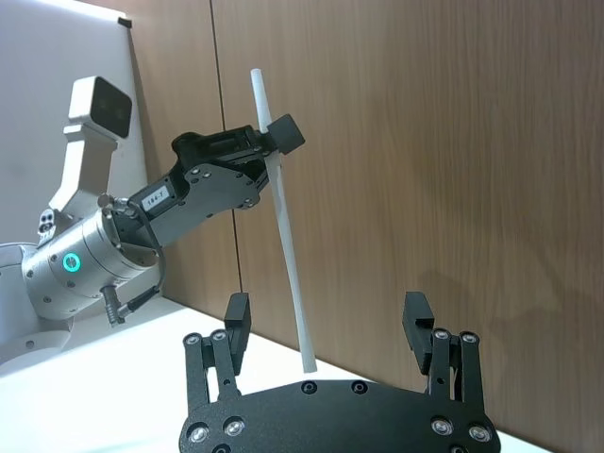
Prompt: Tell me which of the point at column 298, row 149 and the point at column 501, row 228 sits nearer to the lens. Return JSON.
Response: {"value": "point at column 501, row 228"}

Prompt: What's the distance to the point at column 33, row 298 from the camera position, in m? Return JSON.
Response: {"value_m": 0.257}

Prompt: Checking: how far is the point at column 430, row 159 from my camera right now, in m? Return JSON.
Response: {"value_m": 0.386}

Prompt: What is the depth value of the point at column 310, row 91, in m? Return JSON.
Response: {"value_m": 0.488}

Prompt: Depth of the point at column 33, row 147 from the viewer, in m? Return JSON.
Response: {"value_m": 0.717}

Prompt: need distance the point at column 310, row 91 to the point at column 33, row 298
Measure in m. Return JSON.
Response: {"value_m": 0.380}

